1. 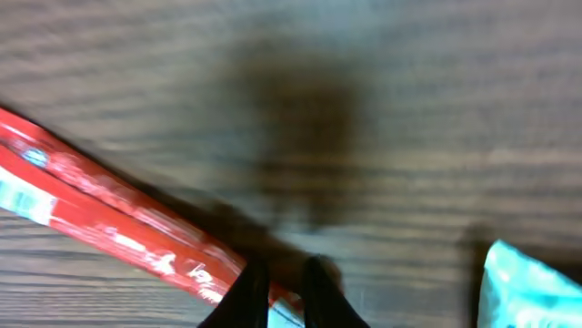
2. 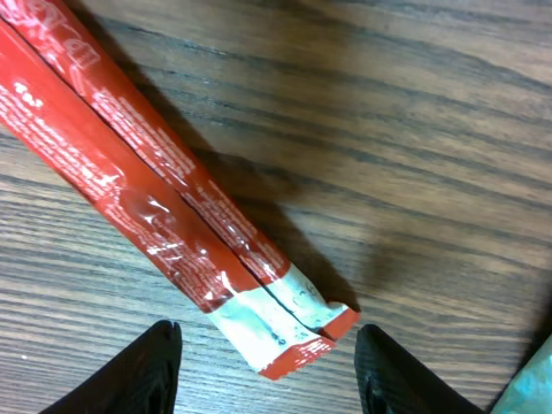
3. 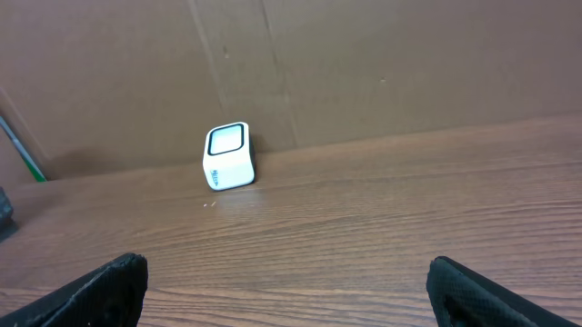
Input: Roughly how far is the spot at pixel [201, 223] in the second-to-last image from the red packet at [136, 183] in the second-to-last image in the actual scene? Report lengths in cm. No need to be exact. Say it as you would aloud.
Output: two centimetres
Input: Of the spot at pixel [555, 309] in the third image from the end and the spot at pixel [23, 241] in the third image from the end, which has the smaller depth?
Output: the spot at pixel [555, 309] in the third image from the end
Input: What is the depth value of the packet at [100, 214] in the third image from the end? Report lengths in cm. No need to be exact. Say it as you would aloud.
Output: ten centimetres
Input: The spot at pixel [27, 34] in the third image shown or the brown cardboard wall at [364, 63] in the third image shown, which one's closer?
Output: the brown cardboard wall at [364, 63] in the third image shown
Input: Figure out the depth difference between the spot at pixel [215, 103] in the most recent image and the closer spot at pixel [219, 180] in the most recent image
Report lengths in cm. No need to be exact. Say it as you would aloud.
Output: eleven centimetres
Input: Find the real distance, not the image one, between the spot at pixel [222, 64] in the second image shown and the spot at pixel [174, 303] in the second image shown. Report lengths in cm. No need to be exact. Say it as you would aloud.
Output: seven centimetres
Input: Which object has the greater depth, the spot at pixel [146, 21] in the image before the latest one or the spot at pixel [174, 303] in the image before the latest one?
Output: the spot at pixel [174, 303] in the image before the latest one
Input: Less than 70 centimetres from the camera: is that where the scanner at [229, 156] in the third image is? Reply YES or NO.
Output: YES
